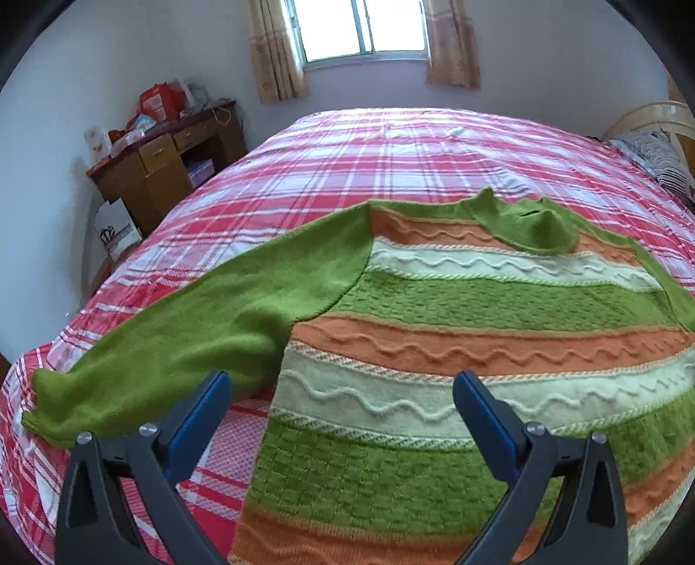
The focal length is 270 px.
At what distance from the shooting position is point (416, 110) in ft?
2.79

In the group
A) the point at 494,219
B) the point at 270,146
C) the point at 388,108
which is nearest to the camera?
the point at 494,219

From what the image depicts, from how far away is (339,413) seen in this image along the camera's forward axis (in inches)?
4.97

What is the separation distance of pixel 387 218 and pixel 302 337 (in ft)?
0.49

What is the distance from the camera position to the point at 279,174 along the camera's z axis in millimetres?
408

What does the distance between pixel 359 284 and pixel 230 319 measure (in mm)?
100

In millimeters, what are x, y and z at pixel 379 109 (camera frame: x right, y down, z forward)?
(174, -797, 929)

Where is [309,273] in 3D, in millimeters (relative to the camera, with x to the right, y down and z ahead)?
(-24, -19, 217)

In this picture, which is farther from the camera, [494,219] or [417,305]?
[494,219]

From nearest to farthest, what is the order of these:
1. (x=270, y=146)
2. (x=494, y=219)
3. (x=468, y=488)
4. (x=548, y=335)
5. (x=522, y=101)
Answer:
(x=468, y=488), (x=548, y=335), (x=494, y=219), (x=270, y=146), (x=522, y=101)

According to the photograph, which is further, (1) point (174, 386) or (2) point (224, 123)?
(2) point (224, 123)

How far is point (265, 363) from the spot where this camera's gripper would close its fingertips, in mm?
48

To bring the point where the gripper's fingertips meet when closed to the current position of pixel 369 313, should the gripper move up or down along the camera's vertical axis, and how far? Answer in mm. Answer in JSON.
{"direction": "up", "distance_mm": 23}

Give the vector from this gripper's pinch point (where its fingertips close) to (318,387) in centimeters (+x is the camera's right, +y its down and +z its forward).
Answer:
(-1.1, 1.3, 0.1)

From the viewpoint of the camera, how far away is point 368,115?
0.82 meters

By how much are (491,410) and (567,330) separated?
0.400 feet

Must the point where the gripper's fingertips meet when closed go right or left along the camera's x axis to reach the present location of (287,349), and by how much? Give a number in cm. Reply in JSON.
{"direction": "left", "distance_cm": 2.8}

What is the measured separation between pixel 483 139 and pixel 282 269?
57.3cm

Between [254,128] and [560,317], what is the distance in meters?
2.36

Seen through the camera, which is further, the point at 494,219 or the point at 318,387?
the point at 494,219

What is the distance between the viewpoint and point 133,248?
124.0 cm

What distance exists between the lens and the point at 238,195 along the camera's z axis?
365mm

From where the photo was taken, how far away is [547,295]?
0.527ft

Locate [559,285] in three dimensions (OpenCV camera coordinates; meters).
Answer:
(0.182, -0.009, 0.164)

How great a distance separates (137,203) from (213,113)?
0.87m

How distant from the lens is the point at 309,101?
5.347 ft

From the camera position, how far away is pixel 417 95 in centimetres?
146.2
